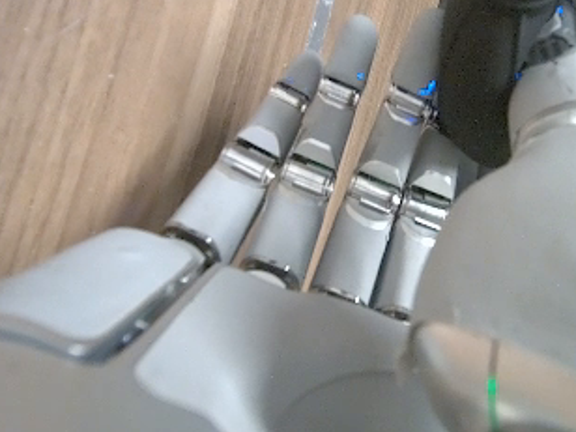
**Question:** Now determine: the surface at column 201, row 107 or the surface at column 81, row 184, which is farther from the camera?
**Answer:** surface at column 201, row 107

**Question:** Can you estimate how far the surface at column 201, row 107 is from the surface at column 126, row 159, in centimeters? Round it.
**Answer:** 4

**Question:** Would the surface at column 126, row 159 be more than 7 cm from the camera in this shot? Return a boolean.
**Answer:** True

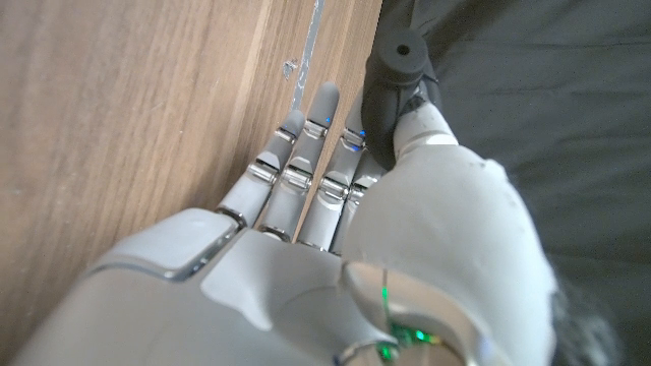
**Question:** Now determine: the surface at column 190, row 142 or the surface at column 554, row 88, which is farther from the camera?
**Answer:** surface at column 554, row 88

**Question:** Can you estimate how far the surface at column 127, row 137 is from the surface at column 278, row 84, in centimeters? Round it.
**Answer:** 14

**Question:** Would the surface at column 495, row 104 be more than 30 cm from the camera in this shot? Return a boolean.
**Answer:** True

